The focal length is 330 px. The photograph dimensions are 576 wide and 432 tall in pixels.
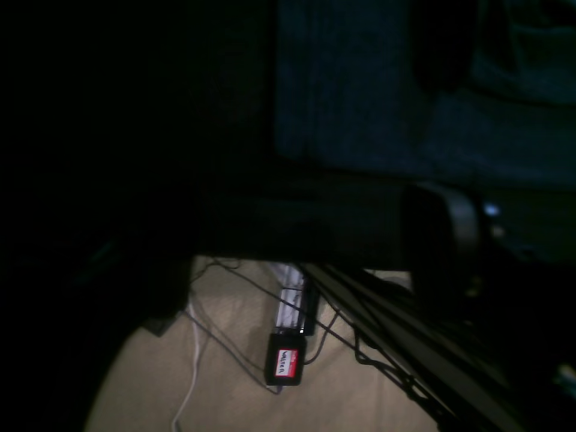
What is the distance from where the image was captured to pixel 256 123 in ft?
0.491

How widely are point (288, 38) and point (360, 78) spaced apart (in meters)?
0.039

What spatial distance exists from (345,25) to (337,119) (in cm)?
4.4

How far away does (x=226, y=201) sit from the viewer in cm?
15.1

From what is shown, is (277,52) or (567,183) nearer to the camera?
(277,52)

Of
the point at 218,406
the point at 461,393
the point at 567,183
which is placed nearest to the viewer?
the point at 567,183

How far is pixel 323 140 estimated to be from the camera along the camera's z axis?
0.515 ft

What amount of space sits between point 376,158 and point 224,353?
871 millimetres

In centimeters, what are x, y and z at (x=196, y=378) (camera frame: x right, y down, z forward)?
(-24.7, 44.2, 89.2)

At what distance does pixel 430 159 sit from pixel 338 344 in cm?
90.9

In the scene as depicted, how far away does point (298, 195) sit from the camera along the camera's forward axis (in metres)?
0.159

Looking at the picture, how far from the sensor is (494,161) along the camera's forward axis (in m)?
0.181

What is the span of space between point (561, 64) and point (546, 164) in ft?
0.191

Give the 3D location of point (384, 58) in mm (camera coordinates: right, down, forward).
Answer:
(48, -78, 160)

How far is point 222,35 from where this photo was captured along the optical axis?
0.464 ft

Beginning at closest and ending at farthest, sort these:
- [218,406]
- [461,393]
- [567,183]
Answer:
[567,183], [461,393], [218,406]

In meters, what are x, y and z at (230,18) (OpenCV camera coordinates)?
(-0.025, -0.084, 0.141)

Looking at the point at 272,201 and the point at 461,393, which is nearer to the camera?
the point at 272,201

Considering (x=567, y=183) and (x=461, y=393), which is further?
(x=461, y=393)

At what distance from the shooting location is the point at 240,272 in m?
0.901

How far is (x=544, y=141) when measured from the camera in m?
0.188

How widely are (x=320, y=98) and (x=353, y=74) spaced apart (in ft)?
0.070

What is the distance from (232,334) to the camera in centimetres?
90.4
